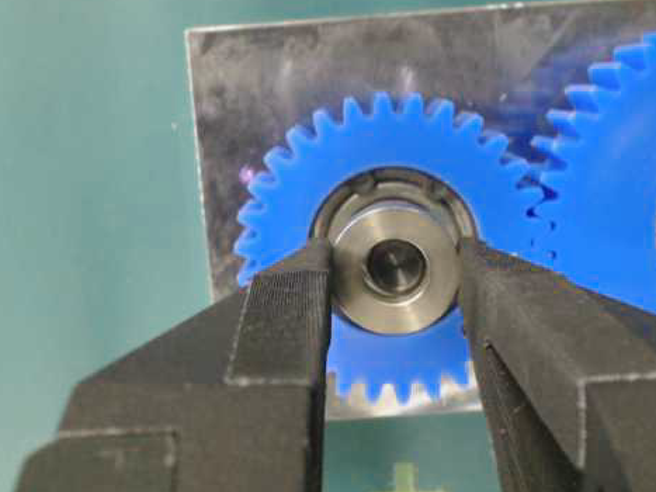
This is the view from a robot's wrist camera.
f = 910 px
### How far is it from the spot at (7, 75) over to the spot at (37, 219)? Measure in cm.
3.8 centimeters

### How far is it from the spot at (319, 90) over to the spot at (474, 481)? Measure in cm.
12.8 centimeters

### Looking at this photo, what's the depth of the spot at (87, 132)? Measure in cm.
23.6 centimeters

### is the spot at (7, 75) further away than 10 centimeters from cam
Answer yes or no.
Yes

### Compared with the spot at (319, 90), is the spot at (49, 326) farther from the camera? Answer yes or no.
Yes

